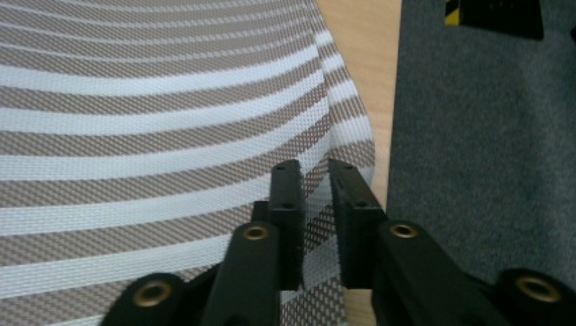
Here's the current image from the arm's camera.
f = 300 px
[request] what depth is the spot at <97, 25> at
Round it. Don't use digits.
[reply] eighteen centimetres
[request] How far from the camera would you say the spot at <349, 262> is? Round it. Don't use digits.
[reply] eight centimetres
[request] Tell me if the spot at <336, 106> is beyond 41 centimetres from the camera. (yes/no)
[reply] no
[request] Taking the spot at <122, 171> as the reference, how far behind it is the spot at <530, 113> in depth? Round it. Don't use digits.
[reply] eighty-five centimetres
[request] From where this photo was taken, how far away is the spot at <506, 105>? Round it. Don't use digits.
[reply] ninety-nine centimetres
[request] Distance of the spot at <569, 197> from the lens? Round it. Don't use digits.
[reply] eighty-seven centimetres
